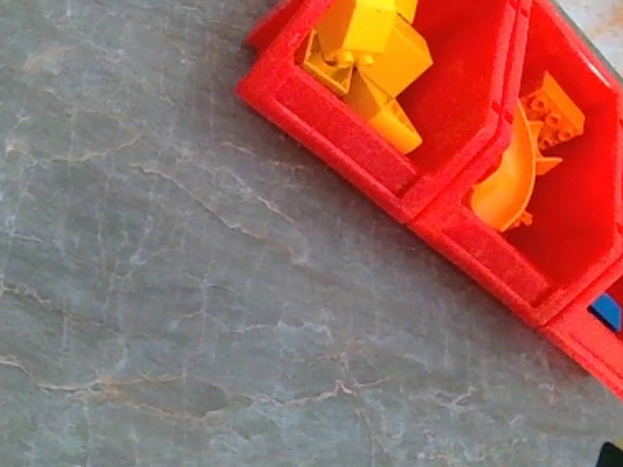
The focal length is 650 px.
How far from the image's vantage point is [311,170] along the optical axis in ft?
1.188

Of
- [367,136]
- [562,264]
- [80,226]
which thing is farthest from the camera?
[562,264]

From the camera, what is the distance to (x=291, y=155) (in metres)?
0.355

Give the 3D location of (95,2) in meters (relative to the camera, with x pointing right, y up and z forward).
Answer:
(-0.102, 0.109, 0.300)

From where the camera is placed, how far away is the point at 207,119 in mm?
325

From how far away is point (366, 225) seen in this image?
0.378m

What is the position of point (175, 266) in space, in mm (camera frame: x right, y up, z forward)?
(-61, -15, 291)

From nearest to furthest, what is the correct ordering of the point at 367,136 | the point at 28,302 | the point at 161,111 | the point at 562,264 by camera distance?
the point at 28,302 → the point at 161,111 → the point at 367,136 → the point at 562,264

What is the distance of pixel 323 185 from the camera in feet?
1.198

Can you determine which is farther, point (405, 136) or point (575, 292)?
point (575, 292)

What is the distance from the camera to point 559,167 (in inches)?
18.09

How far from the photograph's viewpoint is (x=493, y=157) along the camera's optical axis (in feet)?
1.140

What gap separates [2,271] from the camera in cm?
24.0

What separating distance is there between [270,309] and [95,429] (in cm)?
10.3

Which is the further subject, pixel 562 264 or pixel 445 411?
pixel 562 264

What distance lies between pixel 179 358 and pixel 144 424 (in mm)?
32

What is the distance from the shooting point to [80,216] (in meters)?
0.267

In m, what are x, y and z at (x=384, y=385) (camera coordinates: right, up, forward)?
(0.039, -0.082, 0.353)

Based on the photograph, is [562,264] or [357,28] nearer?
[357,28]

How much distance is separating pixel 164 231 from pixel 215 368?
0.066 meters

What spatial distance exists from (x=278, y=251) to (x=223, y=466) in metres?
0.108

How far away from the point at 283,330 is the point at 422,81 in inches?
7.43

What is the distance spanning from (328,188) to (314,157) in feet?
0.063
